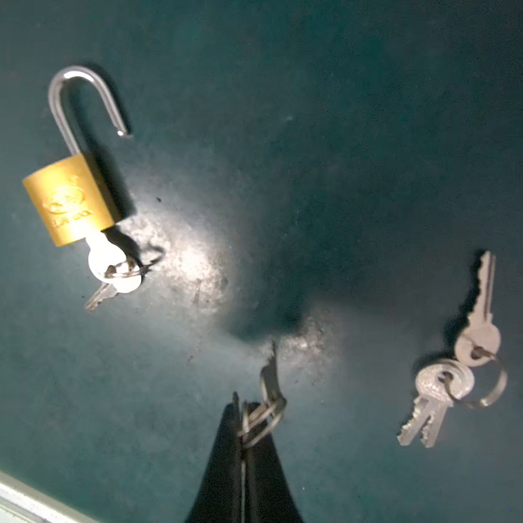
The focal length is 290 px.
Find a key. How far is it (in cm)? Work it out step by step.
Location: (434, 402)
Edges: (401, 445), (458, 361)
Apparent size = √((458 − 401)² + (445 − 361)²) = 102 px
True size ≈ 4.3 cm
Distance from the camera = focal length × true size ÷ apparent size = 290 × 4.3 ÷ 102 = 12.2 cm
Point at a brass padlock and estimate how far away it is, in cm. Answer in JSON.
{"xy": [68, 189], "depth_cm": 9.9}
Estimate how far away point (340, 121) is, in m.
0.09
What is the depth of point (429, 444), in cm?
12.4
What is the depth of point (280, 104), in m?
0.09
